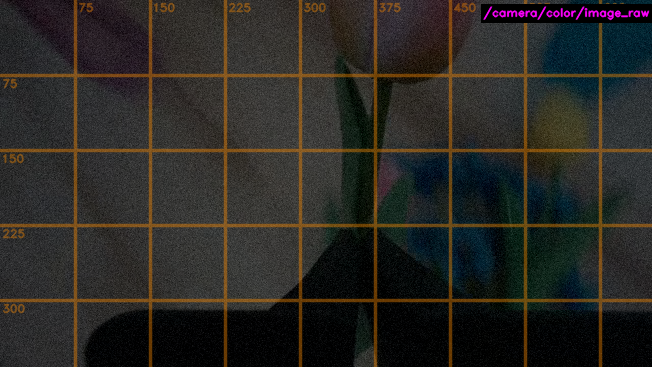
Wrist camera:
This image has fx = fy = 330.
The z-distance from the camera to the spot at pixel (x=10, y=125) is 0.337m.
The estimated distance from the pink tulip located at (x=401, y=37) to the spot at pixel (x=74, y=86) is 0.379m.
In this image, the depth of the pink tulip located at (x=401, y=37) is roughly 0.077m.
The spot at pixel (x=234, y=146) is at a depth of 0.278m.
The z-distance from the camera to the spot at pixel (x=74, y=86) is 0.330m.
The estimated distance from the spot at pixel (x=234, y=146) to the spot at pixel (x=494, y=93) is 0.208m.
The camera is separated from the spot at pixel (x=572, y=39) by 0.229m.
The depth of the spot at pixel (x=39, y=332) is 0.280m.
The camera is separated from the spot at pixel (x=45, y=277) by 0.290m.
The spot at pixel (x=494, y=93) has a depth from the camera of 0.243m.
